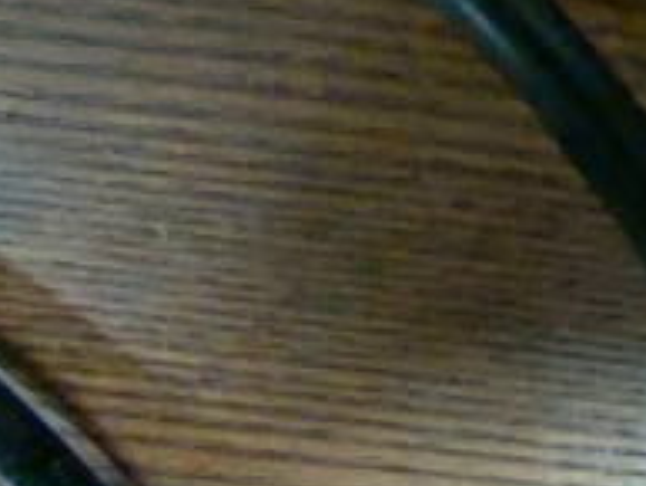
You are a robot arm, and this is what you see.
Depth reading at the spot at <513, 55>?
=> About 2.8 inches.
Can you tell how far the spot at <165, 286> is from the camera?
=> 3.4 inches, roughly.
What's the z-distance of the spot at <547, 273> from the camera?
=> 3.1 inches from the camera.
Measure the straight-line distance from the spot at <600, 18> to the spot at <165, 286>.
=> Just about 1.5 inches.
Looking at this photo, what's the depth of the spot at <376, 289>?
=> Roughly 3.3 inches.
